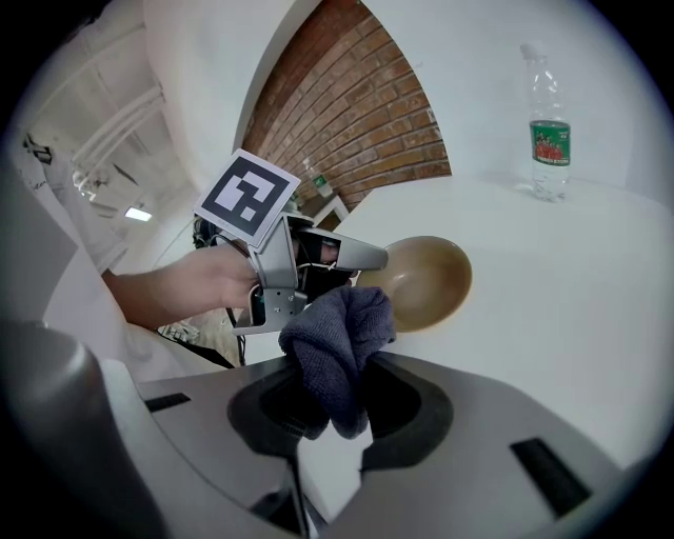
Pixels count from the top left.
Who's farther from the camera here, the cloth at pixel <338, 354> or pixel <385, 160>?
Pixel <385, 160>

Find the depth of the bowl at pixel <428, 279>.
About 0.156 meters

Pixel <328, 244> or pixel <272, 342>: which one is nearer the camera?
Pixel <328, 244>

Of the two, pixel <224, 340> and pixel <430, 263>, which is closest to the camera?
Pixel <430, 263>

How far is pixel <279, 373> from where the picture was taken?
About 0.069 meters

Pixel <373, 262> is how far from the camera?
About 0.167 meters

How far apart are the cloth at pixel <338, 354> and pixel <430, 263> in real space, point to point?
About 0.136 meters

